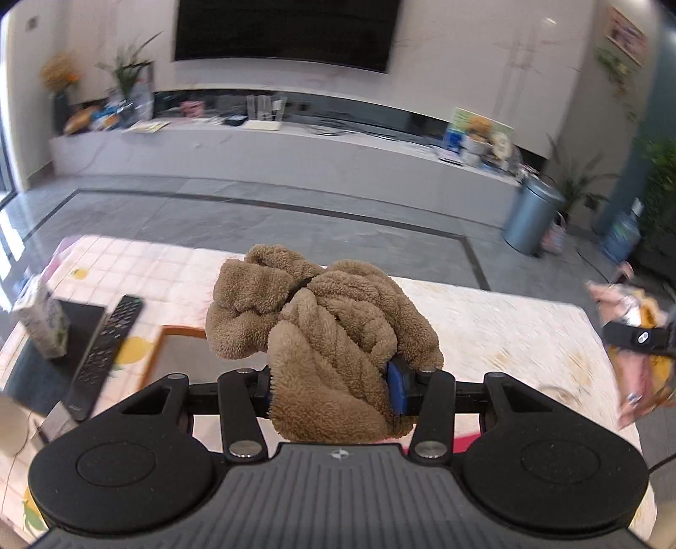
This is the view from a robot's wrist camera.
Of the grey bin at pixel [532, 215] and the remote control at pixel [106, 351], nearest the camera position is the remote control.
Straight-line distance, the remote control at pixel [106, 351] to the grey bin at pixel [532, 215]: 188 cm.
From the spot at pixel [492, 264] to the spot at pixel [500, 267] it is 5 cm.
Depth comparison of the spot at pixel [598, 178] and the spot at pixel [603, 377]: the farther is the spot at pixel [598, 178].
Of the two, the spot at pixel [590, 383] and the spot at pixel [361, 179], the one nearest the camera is the spot at pixel [590, 383].
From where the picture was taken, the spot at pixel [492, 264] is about 147 cm away.
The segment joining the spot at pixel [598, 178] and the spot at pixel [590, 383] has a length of 228 cm.
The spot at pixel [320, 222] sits 147 cm from the camera.
